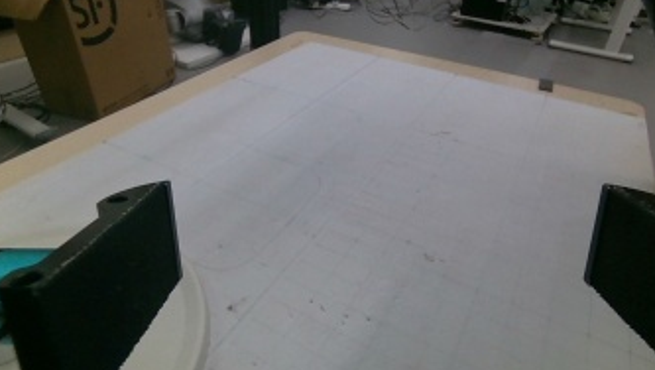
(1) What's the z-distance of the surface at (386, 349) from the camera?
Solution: approx. 0.8 ft
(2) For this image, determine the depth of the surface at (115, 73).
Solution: approx. 5.7 ft
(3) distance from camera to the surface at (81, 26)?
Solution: approx. 5.1 ft
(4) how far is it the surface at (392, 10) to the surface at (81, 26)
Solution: approx. 8.6 ft
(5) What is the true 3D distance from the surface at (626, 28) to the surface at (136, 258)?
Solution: approx. 11.8 ft
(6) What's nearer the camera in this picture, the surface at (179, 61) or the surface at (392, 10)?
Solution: the surface at (179, 61)
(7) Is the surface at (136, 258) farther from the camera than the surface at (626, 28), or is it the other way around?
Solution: the surface at (626, 28)
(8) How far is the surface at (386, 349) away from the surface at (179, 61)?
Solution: approx. 7.4 ft
